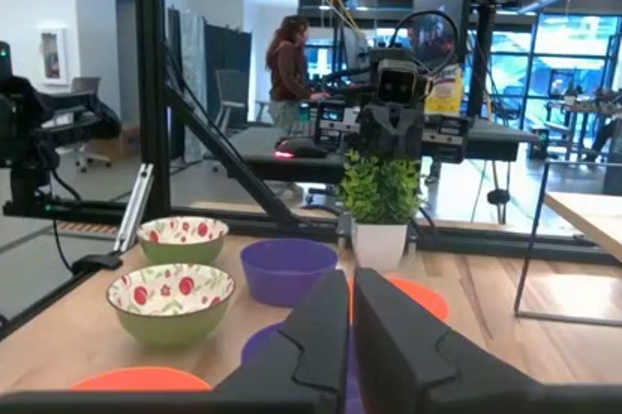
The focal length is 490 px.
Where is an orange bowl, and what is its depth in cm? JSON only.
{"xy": [132, 380], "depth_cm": 34.3}
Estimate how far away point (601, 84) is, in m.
4.541
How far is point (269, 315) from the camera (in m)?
0.530
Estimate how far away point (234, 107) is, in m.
4.295
